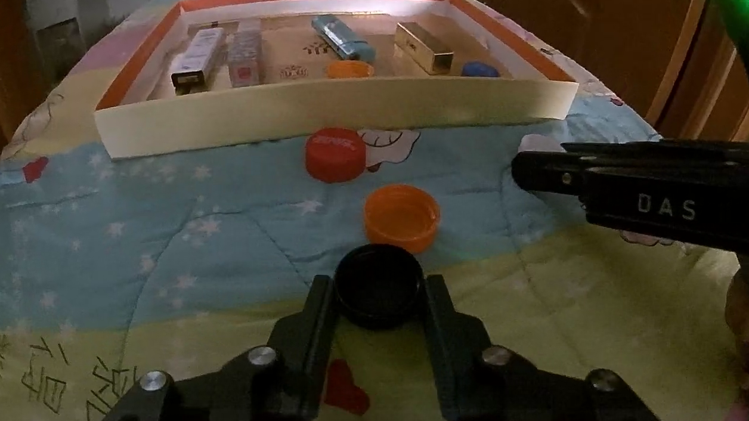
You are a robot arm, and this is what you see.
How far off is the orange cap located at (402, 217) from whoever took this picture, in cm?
About 14.6cm.
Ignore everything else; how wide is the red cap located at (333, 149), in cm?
About 2.8cm.
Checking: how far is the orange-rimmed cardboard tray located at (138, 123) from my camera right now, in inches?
About 6.2in.
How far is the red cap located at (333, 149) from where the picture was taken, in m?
About 0.171m.
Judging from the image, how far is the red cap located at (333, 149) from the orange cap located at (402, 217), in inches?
About 2.0in.
